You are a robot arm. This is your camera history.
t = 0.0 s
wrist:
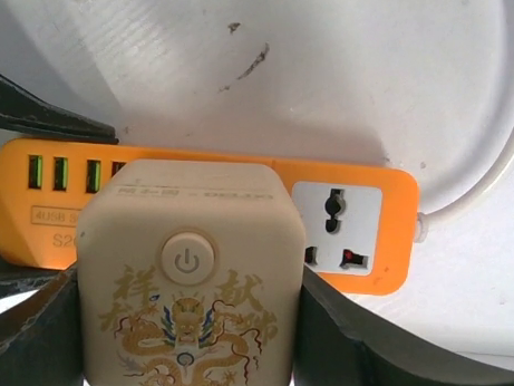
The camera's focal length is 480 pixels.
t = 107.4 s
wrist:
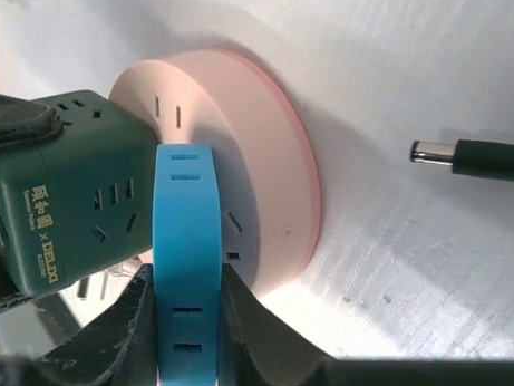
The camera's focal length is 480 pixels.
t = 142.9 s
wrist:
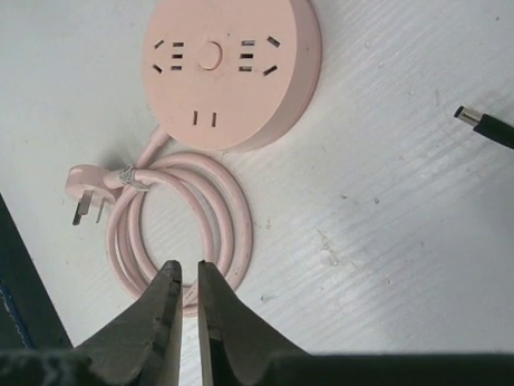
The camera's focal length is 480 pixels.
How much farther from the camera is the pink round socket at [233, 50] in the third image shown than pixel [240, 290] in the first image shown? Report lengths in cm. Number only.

14

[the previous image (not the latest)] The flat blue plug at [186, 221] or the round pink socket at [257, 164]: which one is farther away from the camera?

round pink socket

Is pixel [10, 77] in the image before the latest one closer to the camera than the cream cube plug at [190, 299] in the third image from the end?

Nope

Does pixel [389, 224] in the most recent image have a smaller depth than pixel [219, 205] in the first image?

Nope

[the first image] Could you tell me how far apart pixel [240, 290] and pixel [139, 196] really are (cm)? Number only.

3

